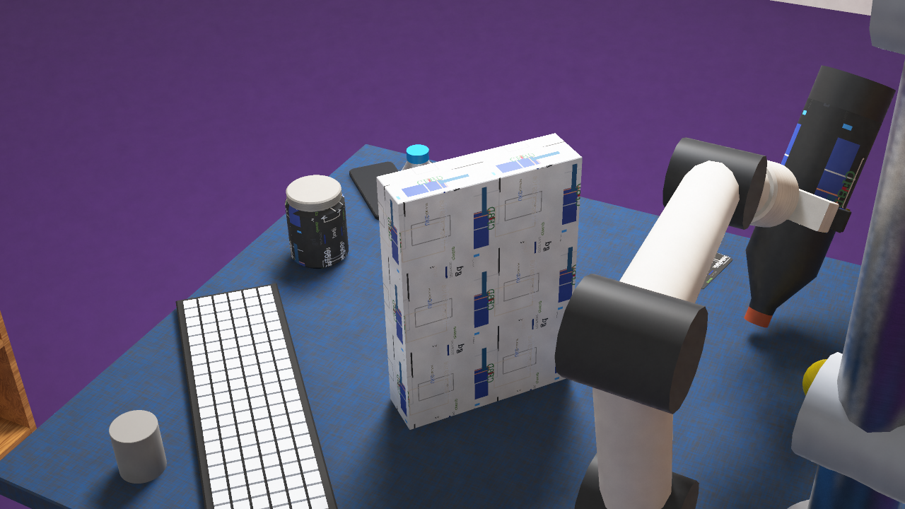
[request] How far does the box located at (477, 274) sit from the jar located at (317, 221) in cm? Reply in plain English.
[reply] Straight-line distance, the jar located at (317, 221) to the box located at (477, 274): 35.7 cm.
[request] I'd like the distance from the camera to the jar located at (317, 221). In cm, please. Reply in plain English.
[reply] The scene depth at the jar located at (317, 221) is 145.8 cm.
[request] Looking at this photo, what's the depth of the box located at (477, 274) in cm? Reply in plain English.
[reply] The estimated depth of the box located at (477, 274) from the camera is 117.2 cm.
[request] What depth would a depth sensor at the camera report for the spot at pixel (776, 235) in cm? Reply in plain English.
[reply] From the viewpoint of this photo, the spot at pixel (776, 235) is 130.8 cm away.
